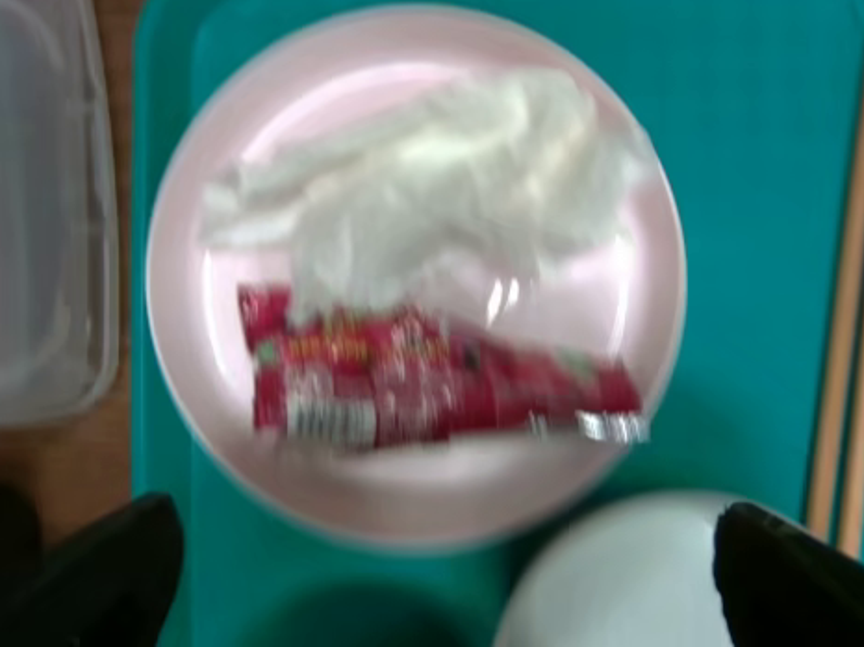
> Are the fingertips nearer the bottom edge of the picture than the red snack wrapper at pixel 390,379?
Yes.
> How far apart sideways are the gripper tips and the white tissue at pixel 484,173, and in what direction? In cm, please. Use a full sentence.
Compared with the fingertips, the white tissue at pixel 484,173 sits off to the side by 1.3 cm right.
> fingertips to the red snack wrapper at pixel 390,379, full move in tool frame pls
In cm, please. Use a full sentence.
Measured from the fingertips in the tool frame, the red snack wrapper at pixel 390,379 lies 2.1 cm left, 4.1 cm down and 10.9 cm forward.
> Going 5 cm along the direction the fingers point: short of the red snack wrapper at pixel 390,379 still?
Yes
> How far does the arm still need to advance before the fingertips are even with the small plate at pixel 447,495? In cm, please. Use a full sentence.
The fingertips would draw even with the small plate at pixel 447,495 after a forward move of 9.7 cm.
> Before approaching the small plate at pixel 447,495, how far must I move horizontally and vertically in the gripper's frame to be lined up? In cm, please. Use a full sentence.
Aligning the claw with the small plate at pixel 447,495 in gripper coordinates takes 0.1 cm left and 8.3 cm down.
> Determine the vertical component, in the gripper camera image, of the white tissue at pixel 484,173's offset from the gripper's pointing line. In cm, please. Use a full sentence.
In the eye-in-hand camera, the up/down gap between the gripper's aim and the white tissue at pixel 484,173 is 2.1 cm up.
